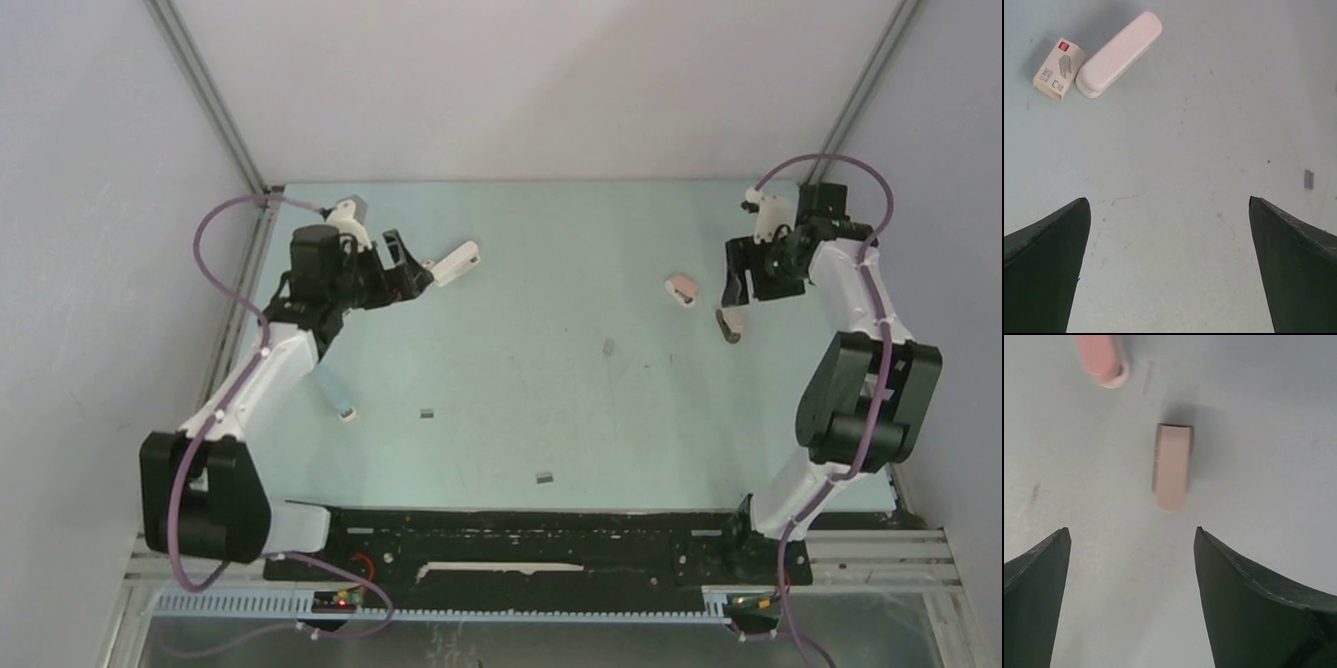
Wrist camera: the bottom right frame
Compared with the fingertips, the pink stapler at 1100,356 sits off to the side by 20 mm left.
With respect to the fingers, the tan stapler at 1173,465 is located on the right.
Projected onto the approach axis, the distance from the fingertips to the tan stapler at 1173,465 comes to 74 mm.
Depth-wise, along the approach, the pink stapler at 1100,356 lies in front of the fingers by 111 mm.
